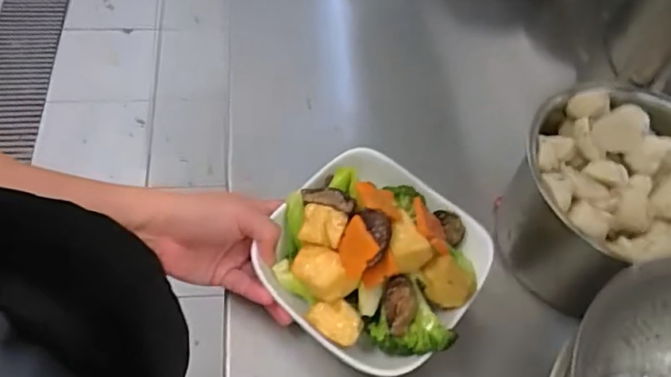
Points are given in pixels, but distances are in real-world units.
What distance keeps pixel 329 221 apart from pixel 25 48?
172.5 centimetres

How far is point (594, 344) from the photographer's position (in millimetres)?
397

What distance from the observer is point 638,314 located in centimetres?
39.8

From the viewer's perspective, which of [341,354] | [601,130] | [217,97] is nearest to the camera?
[341,354]

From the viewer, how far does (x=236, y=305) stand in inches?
17.94

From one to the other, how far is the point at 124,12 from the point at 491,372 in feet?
5.568

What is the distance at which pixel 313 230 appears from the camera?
1.340ft

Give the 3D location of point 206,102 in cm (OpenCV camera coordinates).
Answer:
(-38.7, -25.8, 172.4)

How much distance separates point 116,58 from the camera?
1.734 metres

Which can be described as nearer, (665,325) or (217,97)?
(665,325)

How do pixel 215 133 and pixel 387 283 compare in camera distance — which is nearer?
pixel 387 283

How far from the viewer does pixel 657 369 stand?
1.333 feet

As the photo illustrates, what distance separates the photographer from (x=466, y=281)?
0.421 metres

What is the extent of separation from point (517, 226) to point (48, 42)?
1.720m

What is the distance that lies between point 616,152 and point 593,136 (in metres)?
0.023

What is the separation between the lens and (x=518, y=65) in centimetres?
140.8

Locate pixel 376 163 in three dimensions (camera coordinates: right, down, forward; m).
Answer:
(0.033, -0.021, 0.478)

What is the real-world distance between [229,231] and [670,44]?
1.188 ft

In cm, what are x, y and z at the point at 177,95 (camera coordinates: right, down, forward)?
(-47.5, -27.8, 171.5)

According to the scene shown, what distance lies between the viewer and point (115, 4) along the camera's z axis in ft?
5.956

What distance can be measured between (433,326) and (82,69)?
163.2 centimetres

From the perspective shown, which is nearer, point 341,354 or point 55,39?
point 341,354

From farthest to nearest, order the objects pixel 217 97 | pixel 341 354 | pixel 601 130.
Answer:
pixel 217 97, pixel 601 130, pixel 341 354
